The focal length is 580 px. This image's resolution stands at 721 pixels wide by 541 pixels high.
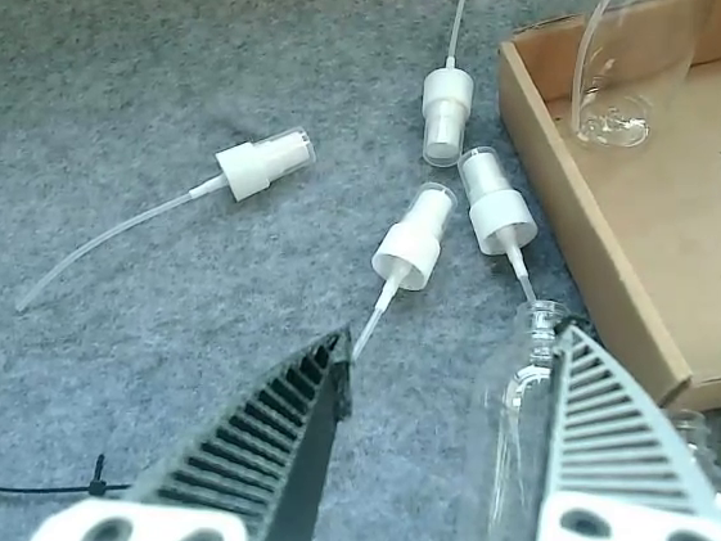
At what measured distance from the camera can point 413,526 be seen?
7.45 inches

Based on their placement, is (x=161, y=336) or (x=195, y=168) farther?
(x=195, y=168)

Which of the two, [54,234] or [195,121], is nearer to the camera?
[54,234]

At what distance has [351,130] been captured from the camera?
0.279 m

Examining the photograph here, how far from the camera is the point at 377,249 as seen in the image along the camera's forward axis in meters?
0.243

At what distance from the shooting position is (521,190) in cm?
24.6

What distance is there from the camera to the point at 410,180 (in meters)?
0.258

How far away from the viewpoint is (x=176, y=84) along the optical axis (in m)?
0.313

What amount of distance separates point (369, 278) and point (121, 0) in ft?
0.847

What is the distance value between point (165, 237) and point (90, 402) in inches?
3.02

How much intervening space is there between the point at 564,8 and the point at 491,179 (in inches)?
5.25

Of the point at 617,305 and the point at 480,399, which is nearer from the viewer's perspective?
the point at 617,305

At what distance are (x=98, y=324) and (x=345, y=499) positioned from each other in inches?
4.99

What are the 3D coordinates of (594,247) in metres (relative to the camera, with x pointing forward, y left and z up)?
(0.191, -0.077, 0.008)

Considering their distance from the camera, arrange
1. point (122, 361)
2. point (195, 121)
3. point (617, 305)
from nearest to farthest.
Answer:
1. point (617, 305)
2. point (122, 361)
3. point (195, 121)

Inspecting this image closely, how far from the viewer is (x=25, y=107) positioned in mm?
321

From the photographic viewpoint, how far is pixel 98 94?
0.318m

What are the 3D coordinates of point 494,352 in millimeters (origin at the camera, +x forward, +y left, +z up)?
(214, -49, -30)

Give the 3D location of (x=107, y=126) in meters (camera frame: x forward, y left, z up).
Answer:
(0.304, 0.132, 0.075)

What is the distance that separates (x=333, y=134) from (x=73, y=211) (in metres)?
0.129

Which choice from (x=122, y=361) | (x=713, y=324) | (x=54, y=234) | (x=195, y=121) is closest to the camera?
(x=713, y=324)

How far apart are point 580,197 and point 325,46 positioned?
17.8cm

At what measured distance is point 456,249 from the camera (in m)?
0.237
